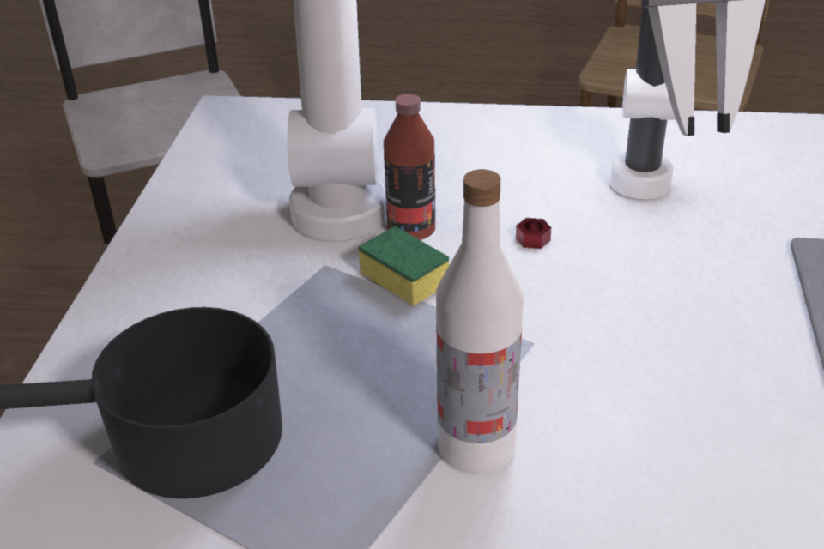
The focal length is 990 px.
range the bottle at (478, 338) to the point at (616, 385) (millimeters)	257
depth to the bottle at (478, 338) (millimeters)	839
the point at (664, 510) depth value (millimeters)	899
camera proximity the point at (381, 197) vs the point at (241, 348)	point at (241, 348)
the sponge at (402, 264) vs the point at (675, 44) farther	sponge at (402, 264)
